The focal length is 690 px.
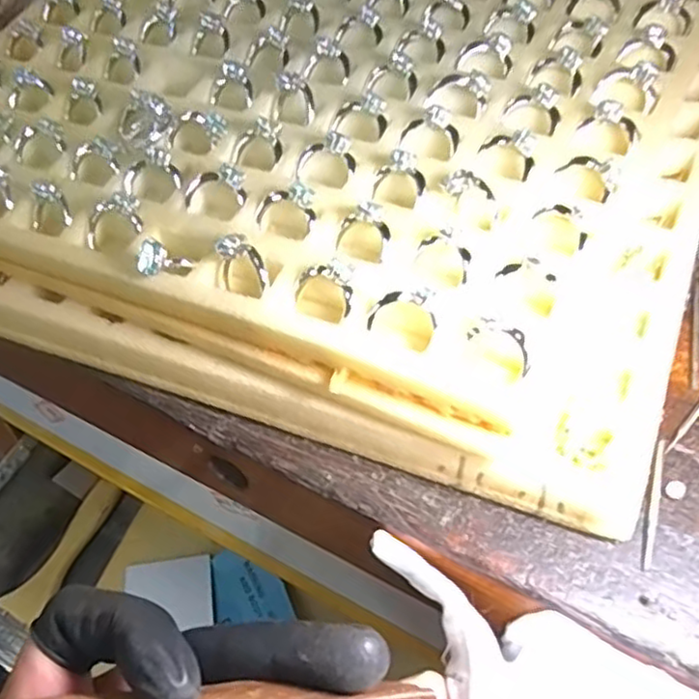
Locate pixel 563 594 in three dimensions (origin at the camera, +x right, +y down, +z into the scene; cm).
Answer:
(5.6, 6.5, 18.0)

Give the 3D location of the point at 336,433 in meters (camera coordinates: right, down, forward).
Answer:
(-0.004, 0.026, 0.204)

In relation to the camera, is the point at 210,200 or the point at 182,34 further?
the point at 182,34

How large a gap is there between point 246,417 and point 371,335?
51mm

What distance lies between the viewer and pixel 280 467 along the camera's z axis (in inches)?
8.15

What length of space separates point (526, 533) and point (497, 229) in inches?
3.50

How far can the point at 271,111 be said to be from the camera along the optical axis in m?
0.262

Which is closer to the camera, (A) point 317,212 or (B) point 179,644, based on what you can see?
(B) point 179,644

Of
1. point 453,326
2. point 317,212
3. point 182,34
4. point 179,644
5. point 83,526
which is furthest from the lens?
point 83,526

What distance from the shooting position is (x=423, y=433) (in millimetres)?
192

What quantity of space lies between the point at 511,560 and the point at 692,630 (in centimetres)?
4.6

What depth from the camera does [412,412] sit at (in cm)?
19.0

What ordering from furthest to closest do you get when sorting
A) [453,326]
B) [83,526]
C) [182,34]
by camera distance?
[83,526] > [182,34] > [453,326]

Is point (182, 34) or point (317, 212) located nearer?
point (317, 212)

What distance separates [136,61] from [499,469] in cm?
20.7

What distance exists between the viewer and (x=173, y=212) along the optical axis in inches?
8.92

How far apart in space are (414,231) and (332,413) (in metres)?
0.060

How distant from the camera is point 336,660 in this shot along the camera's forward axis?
0.159 metres

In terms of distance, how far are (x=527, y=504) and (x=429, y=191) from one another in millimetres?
101

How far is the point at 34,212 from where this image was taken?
23.7cm

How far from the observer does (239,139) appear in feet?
0.822

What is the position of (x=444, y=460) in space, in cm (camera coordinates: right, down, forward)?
(2.6, 3.2, 19.4)

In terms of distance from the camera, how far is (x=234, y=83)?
10.68 inches
